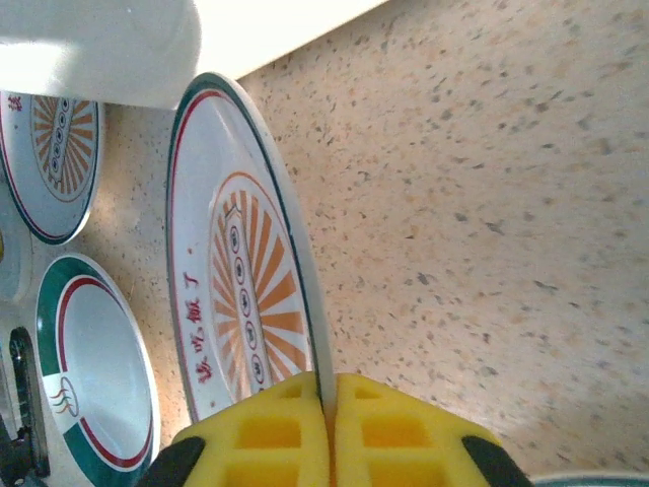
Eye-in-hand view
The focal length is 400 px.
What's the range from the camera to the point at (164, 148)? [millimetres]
Around 229 millimetres.

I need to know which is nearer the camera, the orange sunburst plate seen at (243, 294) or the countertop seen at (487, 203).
The countertop.

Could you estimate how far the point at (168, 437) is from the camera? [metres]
Around 0.263 metres.

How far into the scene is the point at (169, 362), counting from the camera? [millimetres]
Around 252 millimetres.

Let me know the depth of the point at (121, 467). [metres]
Around 0.288 metres.

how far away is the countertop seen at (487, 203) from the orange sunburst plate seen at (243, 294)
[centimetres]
Around 9.7 centimetres.

